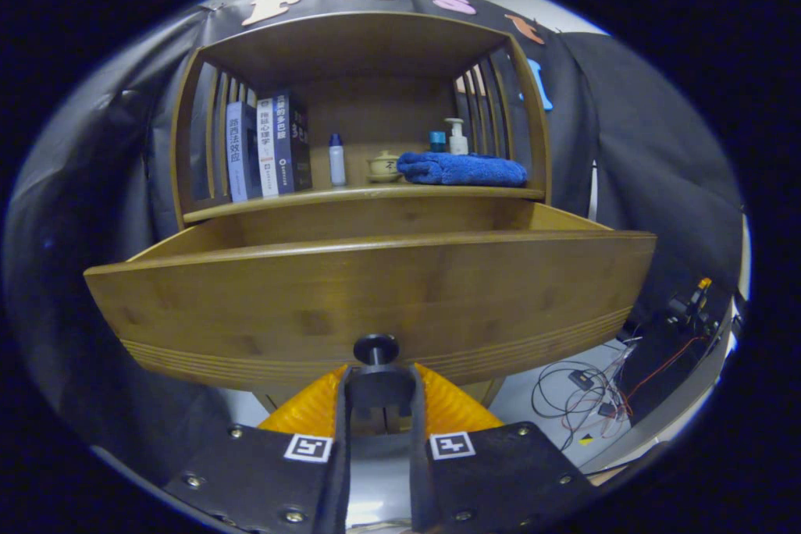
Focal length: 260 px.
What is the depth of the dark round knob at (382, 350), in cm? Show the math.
Physical span: about 2.8 cm
Edges: (353, 350), (399, 350)
Span in pixels = 399 - 353 = 46 px
Depth = focal length * physical span / span in pixels = 260 * 2.8 / 46 = 15.8 cm
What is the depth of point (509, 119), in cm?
35.3
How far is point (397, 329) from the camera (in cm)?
15.1
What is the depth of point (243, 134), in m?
0.379
